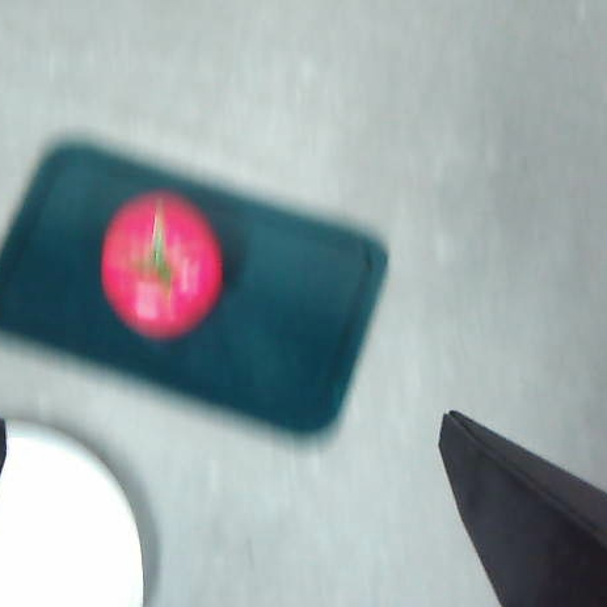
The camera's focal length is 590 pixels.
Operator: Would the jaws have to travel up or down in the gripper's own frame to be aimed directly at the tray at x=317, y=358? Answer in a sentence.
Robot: To aim directly at the tray at x=317, y=358, the end effector must shift, in its own frame, down.
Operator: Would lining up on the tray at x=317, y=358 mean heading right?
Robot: yes
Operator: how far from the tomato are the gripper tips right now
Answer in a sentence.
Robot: The tomato is located 23.7 cm from the end effector's fingertips.
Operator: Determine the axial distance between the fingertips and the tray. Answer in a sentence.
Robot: The approach depth from the fingertips to the tray is about 26.2 cm.
